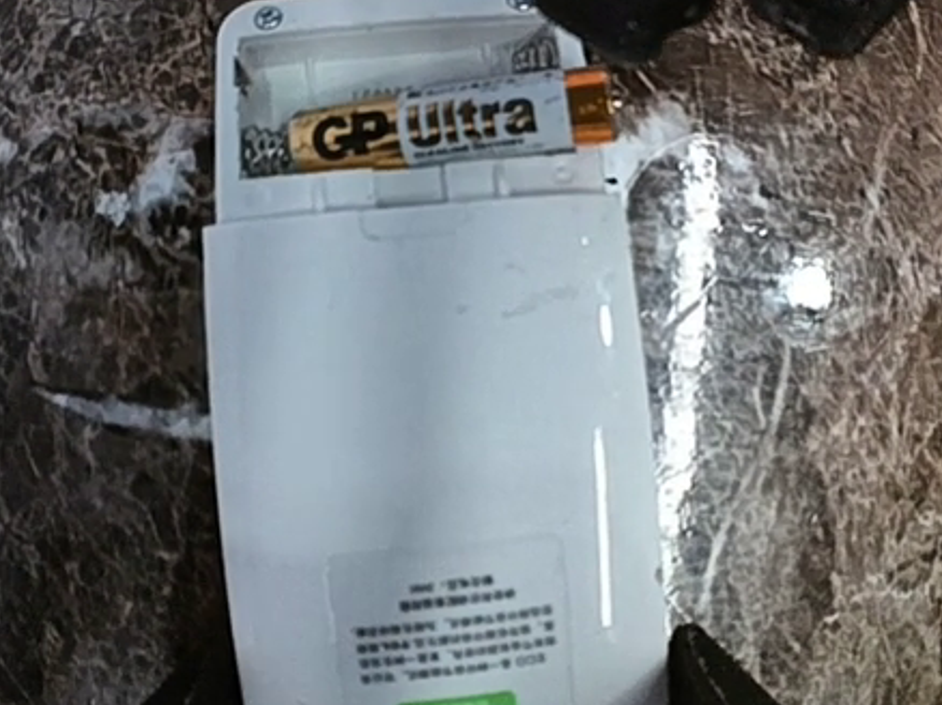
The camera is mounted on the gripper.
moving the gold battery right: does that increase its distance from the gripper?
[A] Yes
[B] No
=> B
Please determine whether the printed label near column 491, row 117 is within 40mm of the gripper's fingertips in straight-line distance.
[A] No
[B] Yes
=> A
